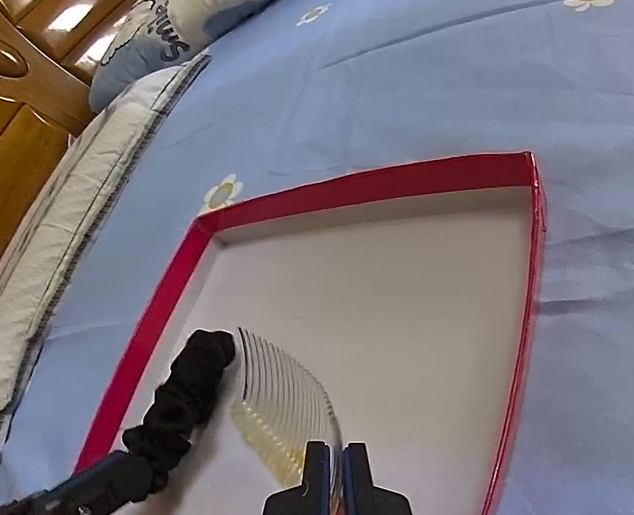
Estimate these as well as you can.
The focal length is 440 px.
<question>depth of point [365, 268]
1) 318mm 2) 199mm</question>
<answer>2)</answer>
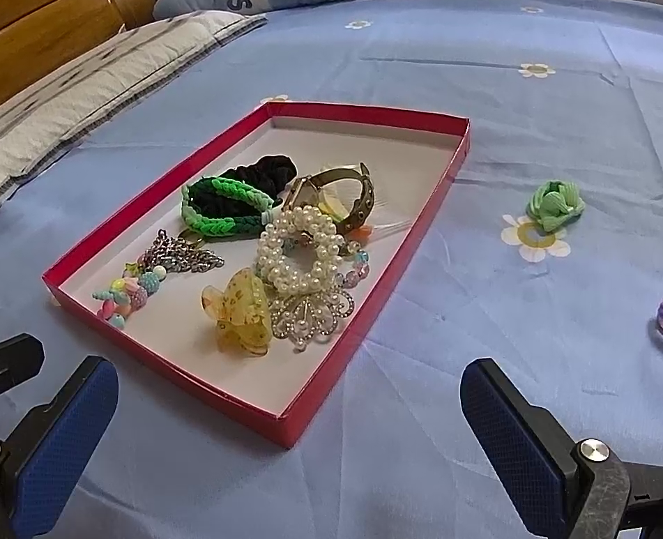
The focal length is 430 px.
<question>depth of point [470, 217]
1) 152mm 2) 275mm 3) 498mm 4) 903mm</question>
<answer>2)</answer>
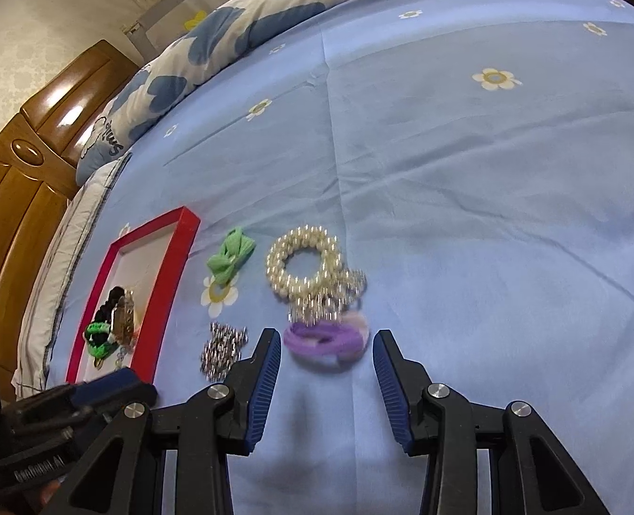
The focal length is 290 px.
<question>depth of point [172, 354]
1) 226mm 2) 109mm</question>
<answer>1)</answer>
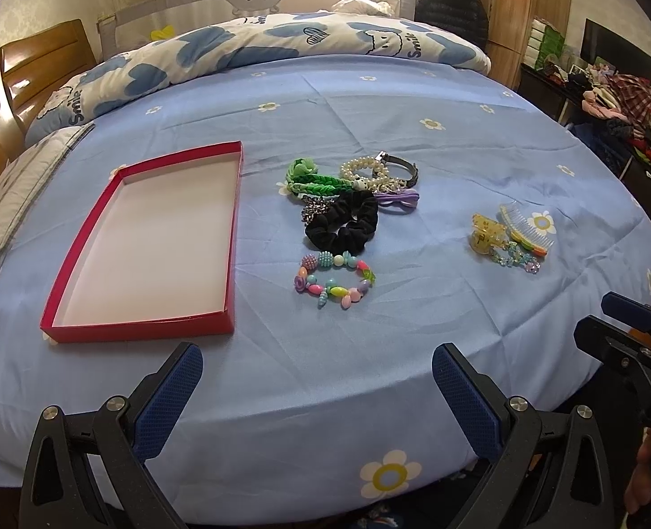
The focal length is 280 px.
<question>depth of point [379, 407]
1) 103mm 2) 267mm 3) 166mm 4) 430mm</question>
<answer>3)</answer>
